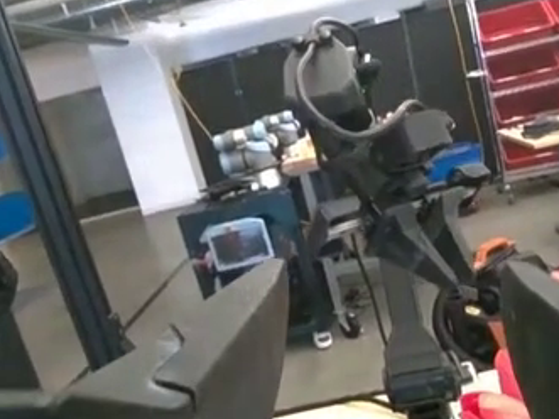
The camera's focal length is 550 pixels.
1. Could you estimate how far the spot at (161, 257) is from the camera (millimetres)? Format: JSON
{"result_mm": 5057}
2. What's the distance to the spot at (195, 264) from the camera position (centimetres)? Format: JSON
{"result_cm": 283.1}
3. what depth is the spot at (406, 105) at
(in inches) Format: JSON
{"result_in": 17.0}
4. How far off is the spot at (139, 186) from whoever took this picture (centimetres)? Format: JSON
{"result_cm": 511.3}
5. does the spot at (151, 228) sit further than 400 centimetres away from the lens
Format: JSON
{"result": true}
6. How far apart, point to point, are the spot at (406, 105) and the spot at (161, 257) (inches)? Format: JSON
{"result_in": 188.6}
